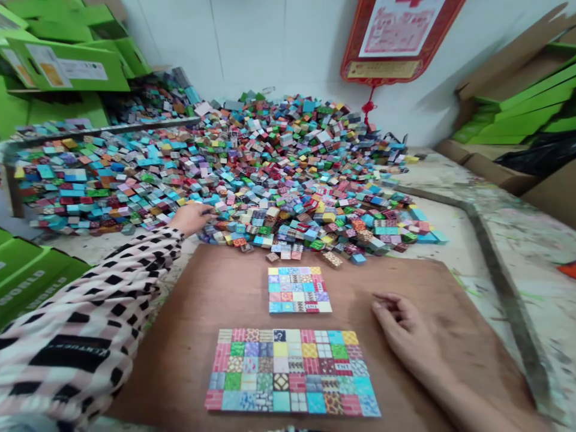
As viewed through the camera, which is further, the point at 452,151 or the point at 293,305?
the point at 452,151

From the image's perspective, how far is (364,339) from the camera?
0.307 metres

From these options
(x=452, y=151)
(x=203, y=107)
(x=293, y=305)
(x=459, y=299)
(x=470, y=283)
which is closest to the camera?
(x=293, y=305)

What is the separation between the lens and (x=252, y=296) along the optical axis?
0.341m

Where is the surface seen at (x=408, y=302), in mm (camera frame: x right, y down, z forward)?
(173, 170, 308)

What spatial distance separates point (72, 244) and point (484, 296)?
2.996ft

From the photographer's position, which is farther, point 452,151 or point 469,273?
point 452,151

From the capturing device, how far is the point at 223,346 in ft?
0.846

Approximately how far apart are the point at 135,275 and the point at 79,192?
0.399 metres

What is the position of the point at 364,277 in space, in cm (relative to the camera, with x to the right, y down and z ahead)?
(14.5, 16.2, 39.7)

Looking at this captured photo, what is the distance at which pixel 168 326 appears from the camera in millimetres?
285

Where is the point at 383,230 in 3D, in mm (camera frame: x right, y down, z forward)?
(190, 41, 422)

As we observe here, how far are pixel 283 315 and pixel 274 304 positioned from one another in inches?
1.10

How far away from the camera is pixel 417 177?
2.631ft

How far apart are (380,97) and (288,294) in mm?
1228

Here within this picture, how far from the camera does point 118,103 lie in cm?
61.8

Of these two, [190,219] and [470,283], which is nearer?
[190,219]

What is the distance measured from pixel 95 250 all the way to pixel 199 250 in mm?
267

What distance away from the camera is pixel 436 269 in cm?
43.6

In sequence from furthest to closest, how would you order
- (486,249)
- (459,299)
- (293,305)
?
1. (486,249)
2. (459,299)
3. (293,305)

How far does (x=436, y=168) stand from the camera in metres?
0.880

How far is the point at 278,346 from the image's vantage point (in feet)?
0.879

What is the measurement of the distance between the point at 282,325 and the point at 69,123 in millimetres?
889
